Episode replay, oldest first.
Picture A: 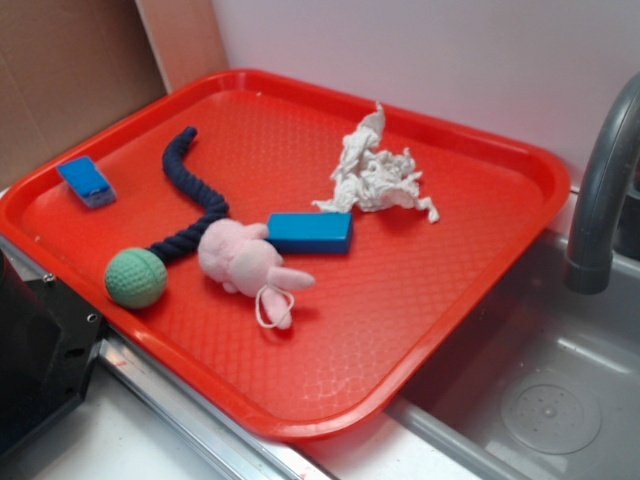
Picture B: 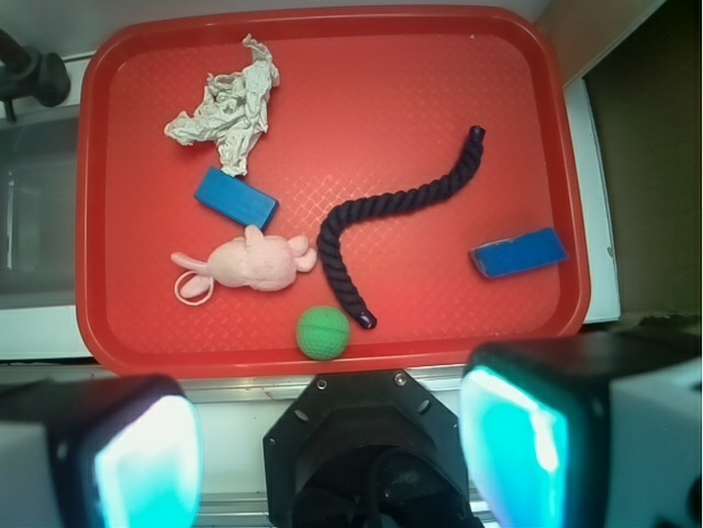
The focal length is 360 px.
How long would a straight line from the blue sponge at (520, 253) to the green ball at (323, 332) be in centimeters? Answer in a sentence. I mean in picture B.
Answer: The 3D distance between the blue sponge at (520, 253) and the green ball at (323, 332) comes to 15.8 cm.
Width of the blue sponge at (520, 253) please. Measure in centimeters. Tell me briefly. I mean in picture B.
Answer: Measured across, the blue sponge at (520, 253) comes to 2.6 cm.
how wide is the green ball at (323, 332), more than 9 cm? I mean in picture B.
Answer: no
